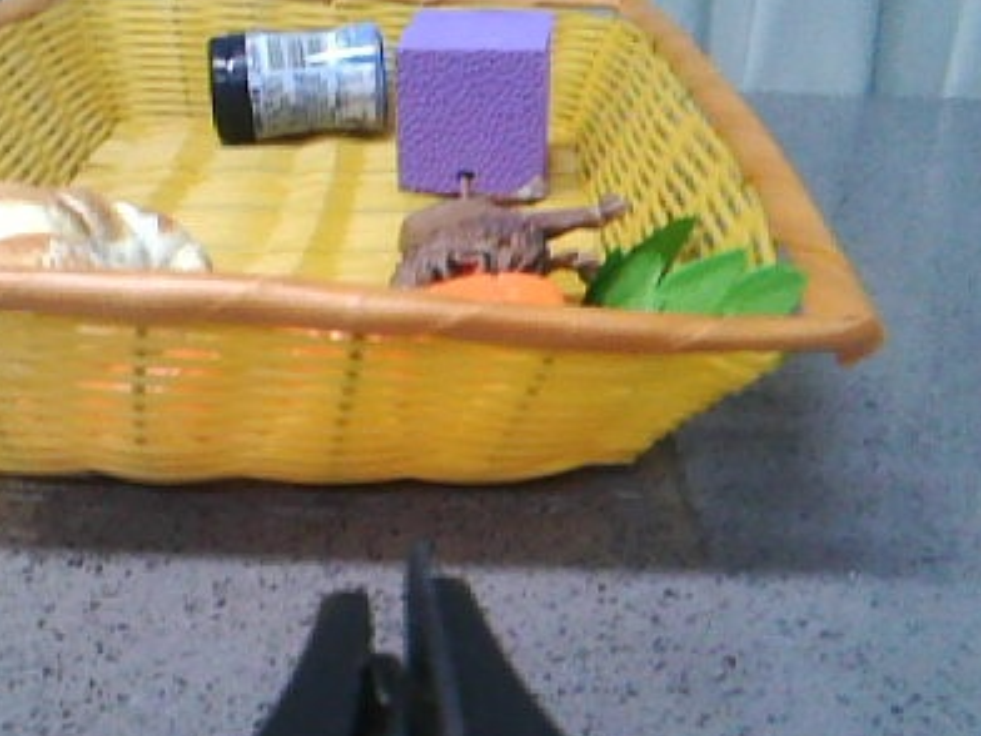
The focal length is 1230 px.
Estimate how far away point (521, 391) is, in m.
0.269
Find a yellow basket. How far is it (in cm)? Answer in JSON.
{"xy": [279, 366], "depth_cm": 26.1}
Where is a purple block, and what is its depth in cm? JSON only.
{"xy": [474, 66], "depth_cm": 48.3}
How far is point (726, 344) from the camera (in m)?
0.251
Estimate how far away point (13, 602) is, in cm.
27.3
